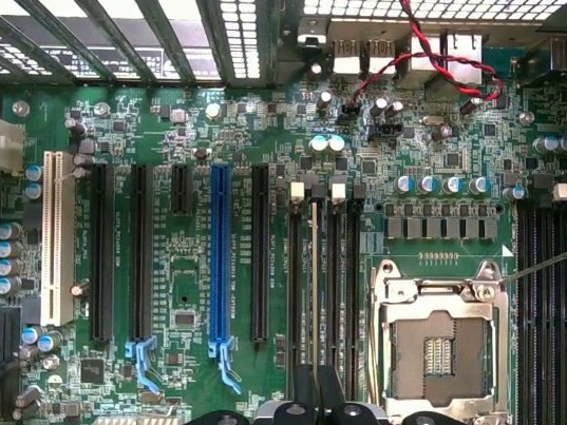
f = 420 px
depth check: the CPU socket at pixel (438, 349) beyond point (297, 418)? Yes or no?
Yes
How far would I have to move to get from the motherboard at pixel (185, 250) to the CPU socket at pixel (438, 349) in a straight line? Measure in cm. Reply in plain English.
The distance separating the motherboard at pixel (185, 250) and the CPU socket at pixel (438, 349) is roughly 15 centimetres.
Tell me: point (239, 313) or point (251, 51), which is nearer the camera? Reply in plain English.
In the depth comparison of point (239, 313) and point (251, 51), the closer one is point (251, 51).
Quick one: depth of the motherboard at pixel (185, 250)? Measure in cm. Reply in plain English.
The camera sees the motherboard at pixel (185, 250) at a depth of 22 centimetres.
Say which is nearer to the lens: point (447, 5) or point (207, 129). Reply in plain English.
Looking at point (447, 5) and point (207, 129), what sits nearer the lens is point (447, 5).
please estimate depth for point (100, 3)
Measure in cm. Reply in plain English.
The z-distance from the camera to point (100, 3) is 15 centimetres.
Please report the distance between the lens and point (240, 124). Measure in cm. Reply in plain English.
From the lens, point (240, 124) is about 22 centimetres away.
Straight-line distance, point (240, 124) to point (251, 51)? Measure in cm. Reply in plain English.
The vector from point (240, 124) to point (251, 51) has a length of 5 centimetres.
